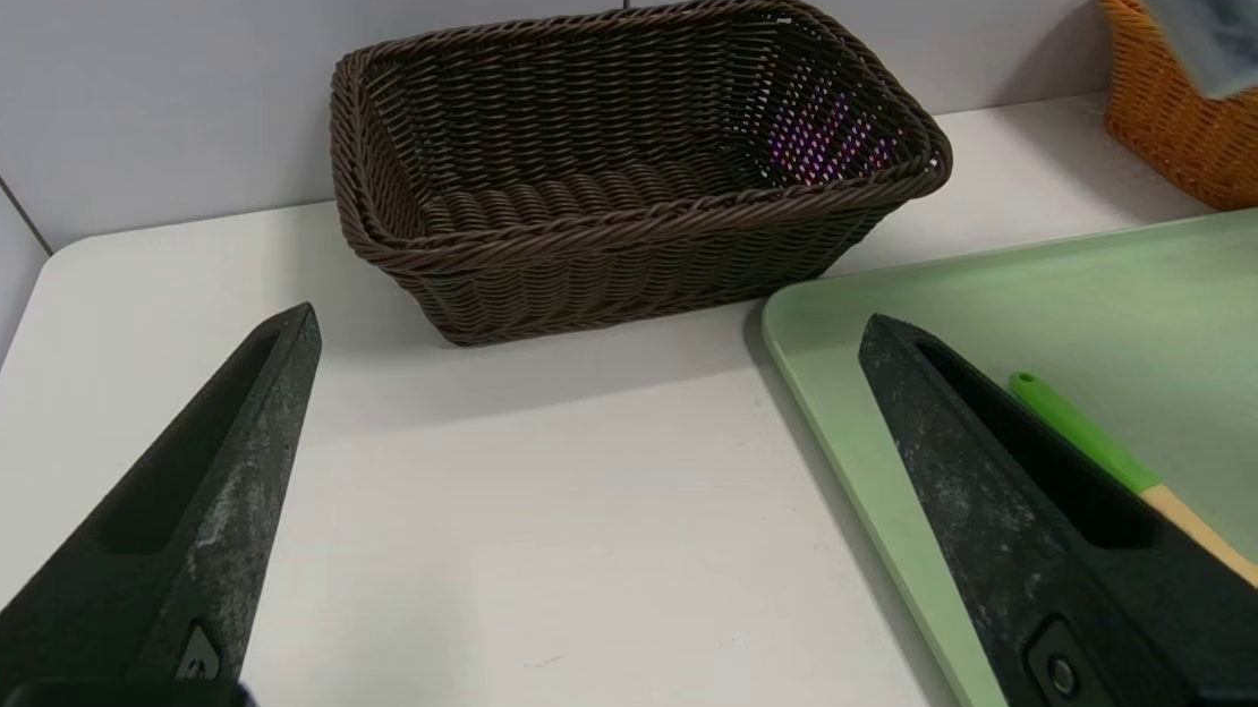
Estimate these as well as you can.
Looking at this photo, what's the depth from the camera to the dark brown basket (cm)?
50.2
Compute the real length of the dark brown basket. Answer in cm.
29.8
